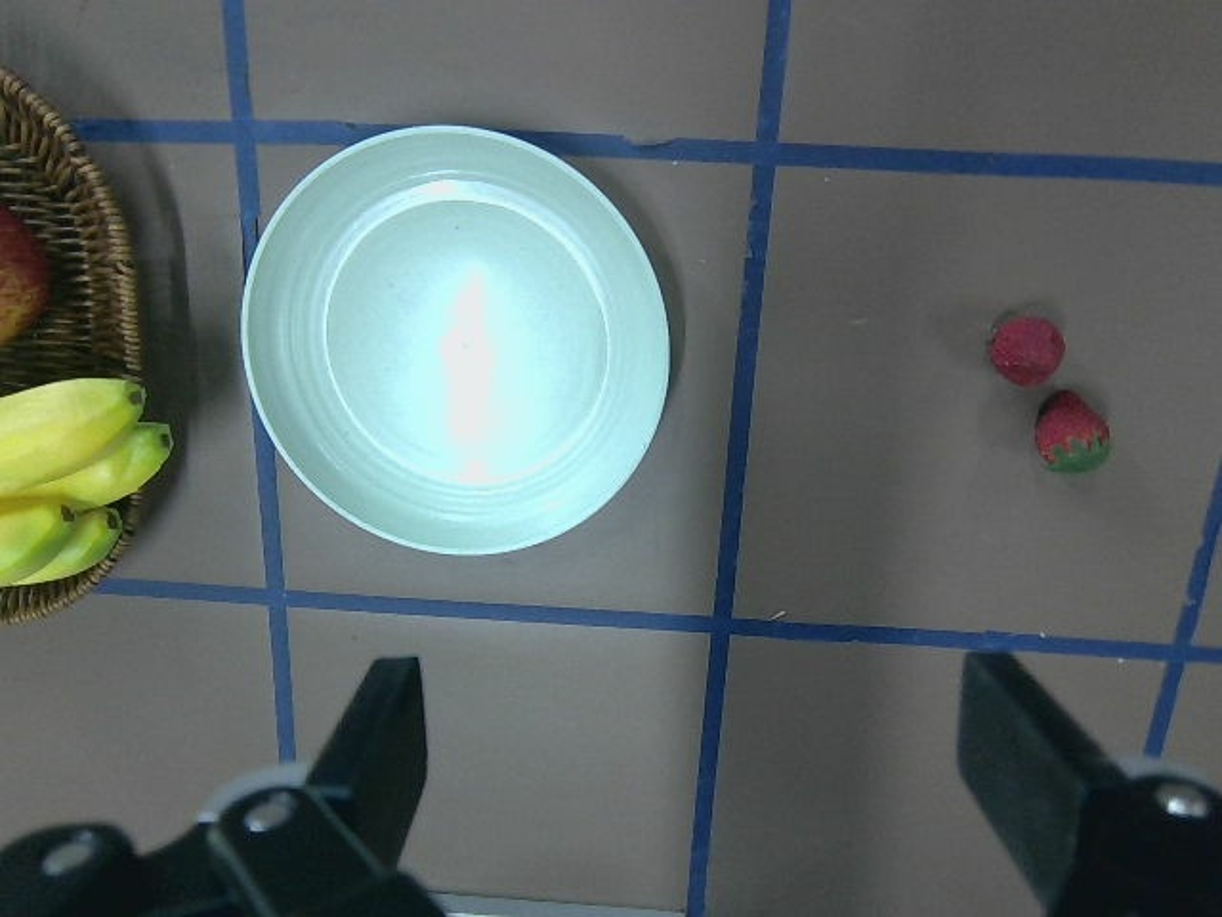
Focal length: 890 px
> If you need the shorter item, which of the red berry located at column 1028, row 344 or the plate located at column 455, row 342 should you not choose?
The plate.
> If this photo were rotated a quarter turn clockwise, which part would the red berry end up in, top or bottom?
Bottom.
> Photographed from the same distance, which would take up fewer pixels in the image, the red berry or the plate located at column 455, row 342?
The red berry.
